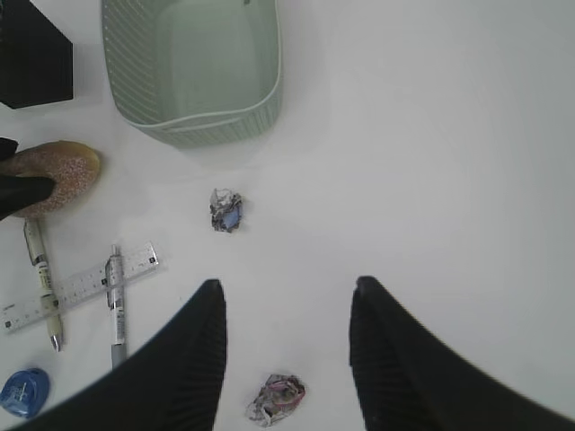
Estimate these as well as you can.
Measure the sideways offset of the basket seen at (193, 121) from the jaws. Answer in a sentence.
Laterally, the basket seen at (193, 121) lies away from the gripper tips by 7.1 centimetres to the left.
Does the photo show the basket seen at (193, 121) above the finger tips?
Yes.
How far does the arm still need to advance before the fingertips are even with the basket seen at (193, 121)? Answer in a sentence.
Along where the gripper points, the separation between its tips and the basket seen at (193, 121) is 26.6 centimetres.
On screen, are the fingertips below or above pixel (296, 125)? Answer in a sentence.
In the picture, the fingertips are below pixel (296, 125).
